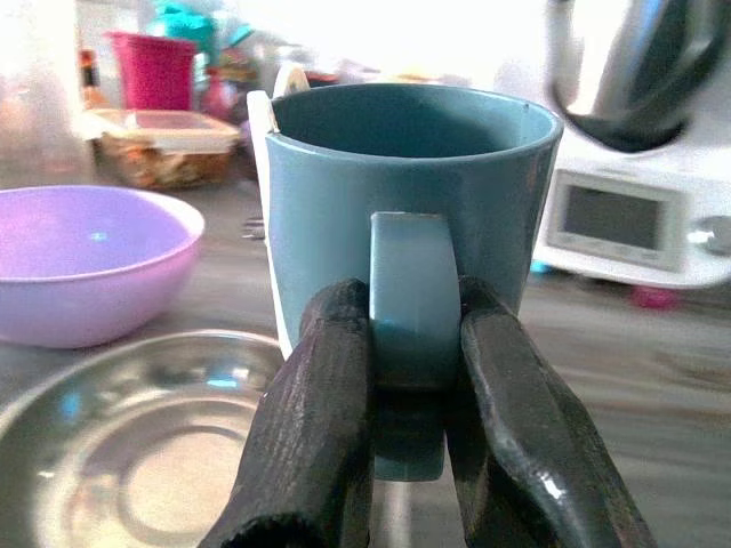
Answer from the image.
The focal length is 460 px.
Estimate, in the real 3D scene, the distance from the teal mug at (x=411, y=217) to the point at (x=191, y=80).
0.646 metres
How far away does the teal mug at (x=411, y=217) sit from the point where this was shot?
0.085 metres
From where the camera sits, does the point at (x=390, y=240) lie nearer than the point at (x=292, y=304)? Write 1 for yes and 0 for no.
1
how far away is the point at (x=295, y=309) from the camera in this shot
0.117 metres
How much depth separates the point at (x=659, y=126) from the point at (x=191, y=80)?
0.197 metres
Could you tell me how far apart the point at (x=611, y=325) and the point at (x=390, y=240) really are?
0.352 metres
